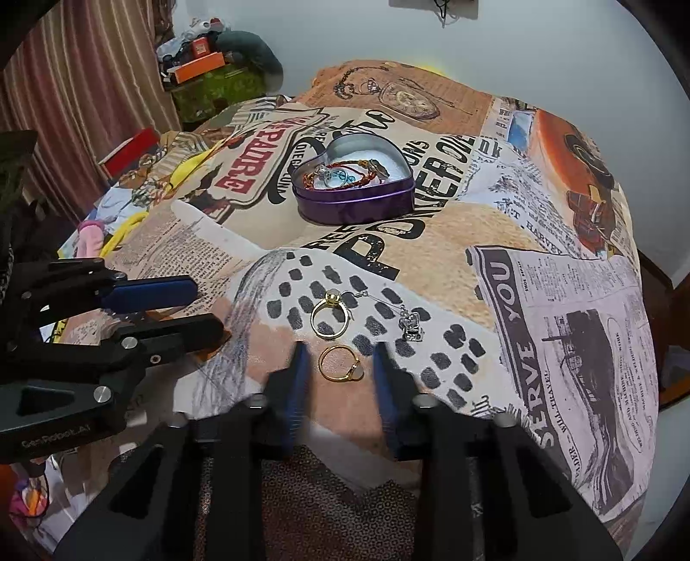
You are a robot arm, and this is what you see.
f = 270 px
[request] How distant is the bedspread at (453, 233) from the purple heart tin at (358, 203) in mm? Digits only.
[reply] 74
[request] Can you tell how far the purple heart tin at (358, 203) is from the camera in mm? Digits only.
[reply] 196
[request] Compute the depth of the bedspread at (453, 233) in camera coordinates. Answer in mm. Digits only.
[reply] 168
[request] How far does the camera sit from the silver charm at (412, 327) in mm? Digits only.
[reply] 131
